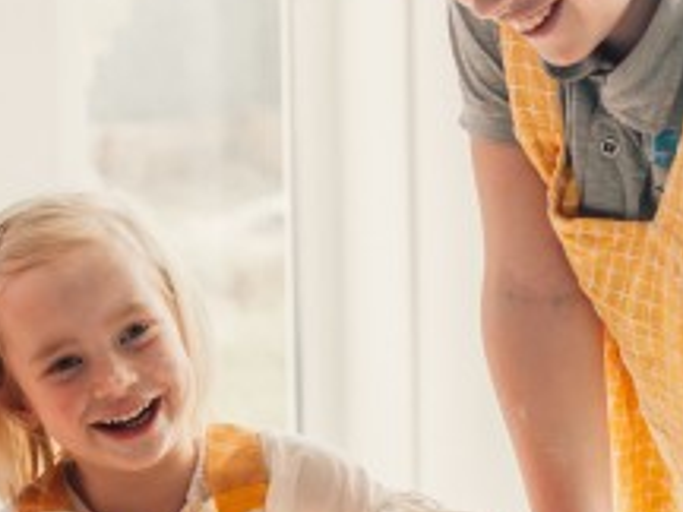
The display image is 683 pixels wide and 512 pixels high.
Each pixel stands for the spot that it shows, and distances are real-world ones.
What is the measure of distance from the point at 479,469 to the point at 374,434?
163mm

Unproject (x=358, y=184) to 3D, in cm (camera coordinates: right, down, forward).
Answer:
(2, -9, 313)

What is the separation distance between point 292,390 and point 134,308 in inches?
54.0

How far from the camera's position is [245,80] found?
3.21 meters

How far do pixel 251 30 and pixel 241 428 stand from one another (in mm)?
1328

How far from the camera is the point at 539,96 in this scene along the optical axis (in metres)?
1.78

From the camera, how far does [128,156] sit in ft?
10.6

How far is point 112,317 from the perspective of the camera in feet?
6.07

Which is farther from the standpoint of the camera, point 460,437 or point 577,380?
point 460,437

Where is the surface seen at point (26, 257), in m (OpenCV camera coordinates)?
(-0.25, 0.00, 1.88)

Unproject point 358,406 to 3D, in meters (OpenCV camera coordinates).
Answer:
(0.02, 0.20, 3.16)

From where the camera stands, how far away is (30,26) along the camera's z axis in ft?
10.0

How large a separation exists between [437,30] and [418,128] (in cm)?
13

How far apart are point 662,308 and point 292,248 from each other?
1.51 m

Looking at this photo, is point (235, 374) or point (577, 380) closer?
point (577, 380)

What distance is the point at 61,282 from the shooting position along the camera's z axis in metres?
1.86

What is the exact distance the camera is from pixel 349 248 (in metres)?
3.15

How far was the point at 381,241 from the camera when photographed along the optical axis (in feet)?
10.3

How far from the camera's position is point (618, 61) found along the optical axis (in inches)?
66.6

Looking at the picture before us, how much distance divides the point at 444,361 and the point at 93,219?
125cm

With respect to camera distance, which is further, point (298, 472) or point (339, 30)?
point (339, 30)
